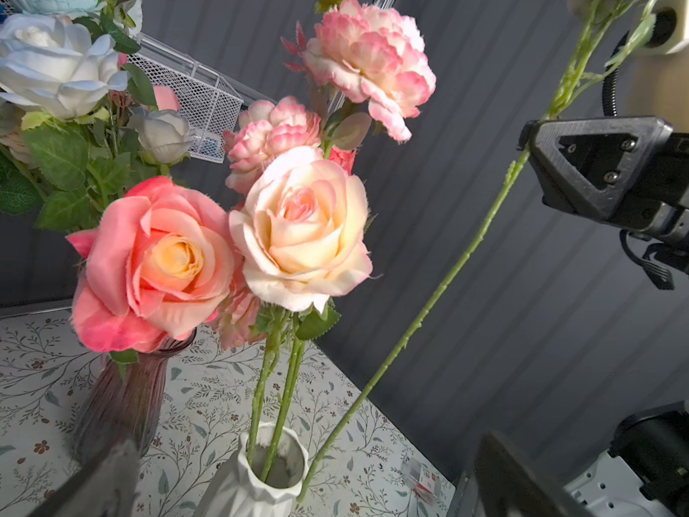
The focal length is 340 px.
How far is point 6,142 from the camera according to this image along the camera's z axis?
0.749ft

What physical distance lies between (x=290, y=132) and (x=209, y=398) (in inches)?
21.89

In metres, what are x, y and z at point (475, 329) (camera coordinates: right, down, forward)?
(0.279, 0.145, 0.790)

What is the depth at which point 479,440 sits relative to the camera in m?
0.800

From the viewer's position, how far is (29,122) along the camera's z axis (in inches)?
7.47

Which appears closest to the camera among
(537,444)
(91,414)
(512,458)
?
(512,458)

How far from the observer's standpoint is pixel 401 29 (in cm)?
17.9

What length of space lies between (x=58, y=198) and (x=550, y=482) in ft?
1.001

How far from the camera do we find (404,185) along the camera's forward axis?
85.0cm

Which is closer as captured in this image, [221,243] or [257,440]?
[221,243]

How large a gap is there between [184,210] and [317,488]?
1.875ft

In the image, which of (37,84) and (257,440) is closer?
(37,84)

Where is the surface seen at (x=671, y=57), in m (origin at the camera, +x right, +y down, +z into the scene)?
(0.214, -0.124, 0.252)

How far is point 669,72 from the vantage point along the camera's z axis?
0.838 feet

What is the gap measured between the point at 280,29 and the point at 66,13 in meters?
0.480

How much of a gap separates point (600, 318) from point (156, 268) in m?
0.777

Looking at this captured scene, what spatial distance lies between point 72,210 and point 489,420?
83.6 centimetres

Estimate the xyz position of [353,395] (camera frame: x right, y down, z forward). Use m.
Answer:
(0.016, 0.306, 0.828)

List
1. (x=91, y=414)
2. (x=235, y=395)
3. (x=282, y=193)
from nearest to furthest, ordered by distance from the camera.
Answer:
(x=282, y=193) → (x=91, y=414) → (x=235, y=395)

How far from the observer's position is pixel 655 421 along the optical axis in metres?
0.448

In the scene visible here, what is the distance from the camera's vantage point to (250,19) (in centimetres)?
60.9

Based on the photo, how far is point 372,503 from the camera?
2.024ft
